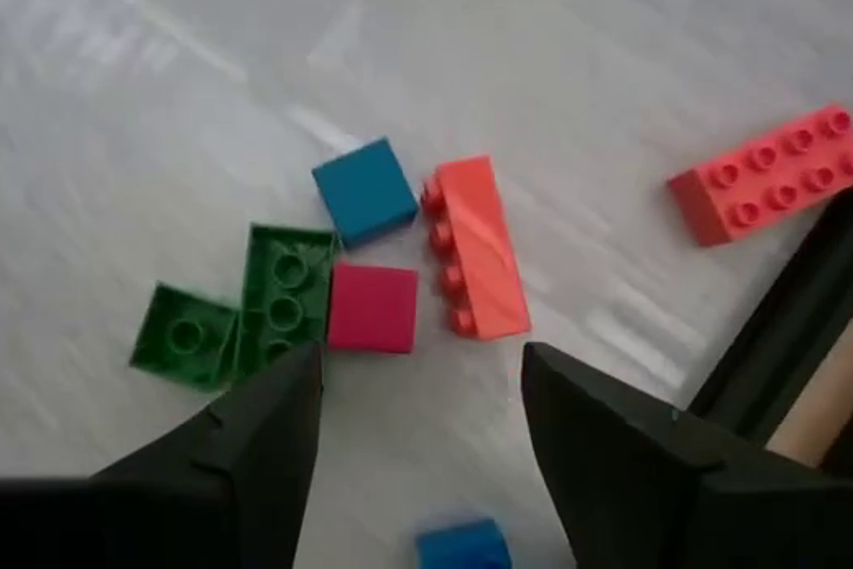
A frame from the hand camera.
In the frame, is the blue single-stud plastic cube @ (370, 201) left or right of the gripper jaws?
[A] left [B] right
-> A
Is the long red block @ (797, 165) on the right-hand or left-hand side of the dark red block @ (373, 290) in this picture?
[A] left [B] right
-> B
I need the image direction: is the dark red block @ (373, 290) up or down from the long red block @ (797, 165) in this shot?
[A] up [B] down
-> B
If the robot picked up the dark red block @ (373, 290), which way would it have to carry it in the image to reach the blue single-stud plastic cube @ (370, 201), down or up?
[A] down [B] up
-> B
